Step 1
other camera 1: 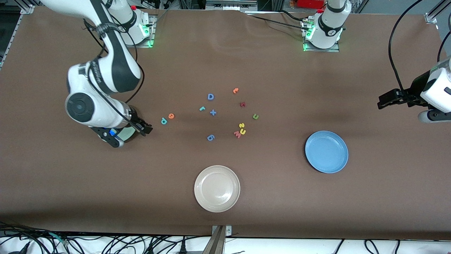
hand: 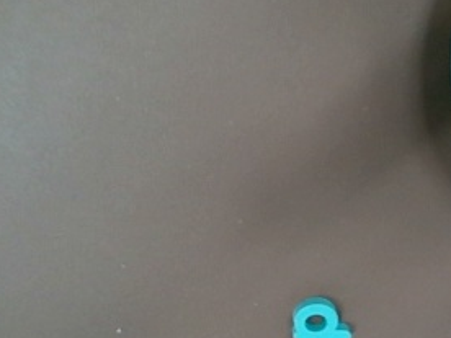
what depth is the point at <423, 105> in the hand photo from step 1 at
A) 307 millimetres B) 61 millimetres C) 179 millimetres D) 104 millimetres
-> A)
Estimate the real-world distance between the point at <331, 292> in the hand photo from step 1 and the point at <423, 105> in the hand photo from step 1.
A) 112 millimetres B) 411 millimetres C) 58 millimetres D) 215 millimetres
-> A)
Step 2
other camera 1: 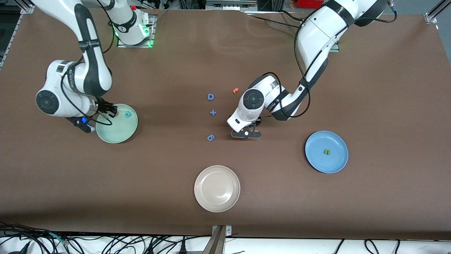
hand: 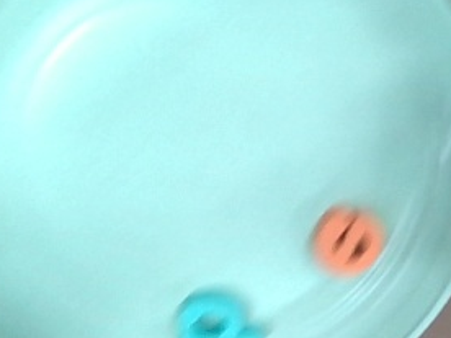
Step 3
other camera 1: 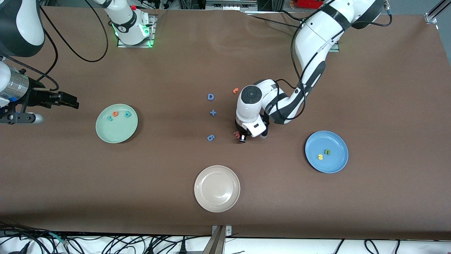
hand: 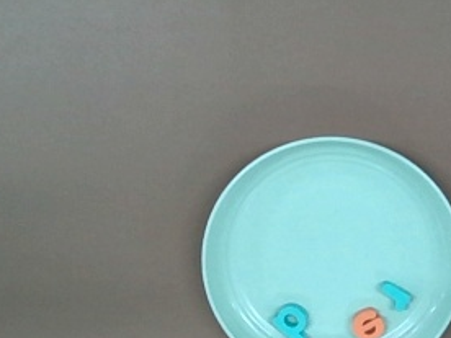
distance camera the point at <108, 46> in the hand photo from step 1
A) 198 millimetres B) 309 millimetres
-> B)
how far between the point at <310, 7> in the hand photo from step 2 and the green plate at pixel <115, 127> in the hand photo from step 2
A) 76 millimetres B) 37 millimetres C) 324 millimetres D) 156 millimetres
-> A)
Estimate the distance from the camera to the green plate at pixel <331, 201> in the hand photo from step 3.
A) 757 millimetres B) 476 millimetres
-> B)
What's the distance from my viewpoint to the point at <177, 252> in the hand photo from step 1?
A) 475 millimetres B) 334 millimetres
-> B)
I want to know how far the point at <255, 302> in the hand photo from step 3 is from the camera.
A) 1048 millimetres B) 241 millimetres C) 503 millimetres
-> C)
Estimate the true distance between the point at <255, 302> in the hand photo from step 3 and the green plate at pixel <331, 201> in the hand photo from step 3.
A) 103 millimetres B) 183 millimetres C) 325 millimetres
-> A)
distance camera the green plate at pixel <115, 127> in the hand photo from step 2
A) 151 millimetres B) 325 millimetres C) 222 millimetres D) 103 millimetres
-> C)
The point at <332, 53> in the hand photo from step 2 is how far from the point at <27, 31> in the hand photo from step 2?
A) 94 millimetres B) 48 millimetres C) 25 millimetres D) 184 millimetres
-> A)
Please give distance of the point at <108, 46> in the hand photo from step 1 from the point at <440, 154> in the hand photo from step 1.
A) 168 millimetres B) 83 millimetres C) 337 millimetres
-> A)
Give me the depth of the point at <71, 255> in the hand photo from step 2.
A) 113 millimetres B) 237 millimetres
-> B)
